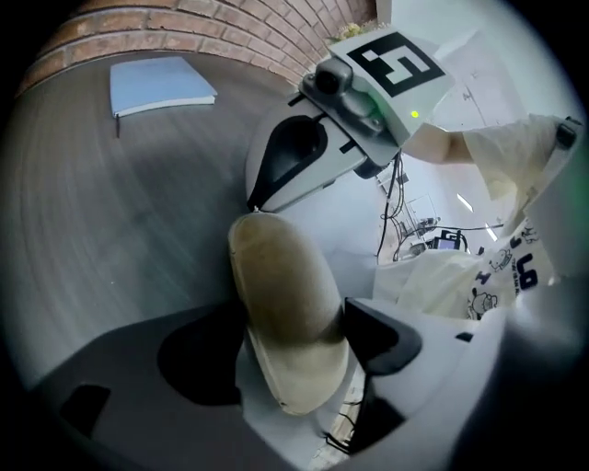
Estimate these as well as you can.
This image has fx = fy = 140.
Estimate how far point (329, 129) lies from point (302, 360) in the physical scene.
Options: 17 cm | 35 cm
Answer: 17 cm
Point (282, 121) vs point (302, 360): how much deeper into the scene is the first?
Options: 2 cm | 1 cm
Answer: 2 cm
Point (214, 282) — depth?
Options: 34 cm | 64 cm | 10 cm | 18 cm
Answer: 10 cm
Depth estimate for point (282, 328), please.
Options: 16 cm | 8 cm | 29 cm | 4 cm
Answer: 8 cm
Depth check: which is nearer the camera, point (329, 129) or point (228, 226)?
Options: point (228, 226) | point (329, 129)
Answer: point (329, 129)
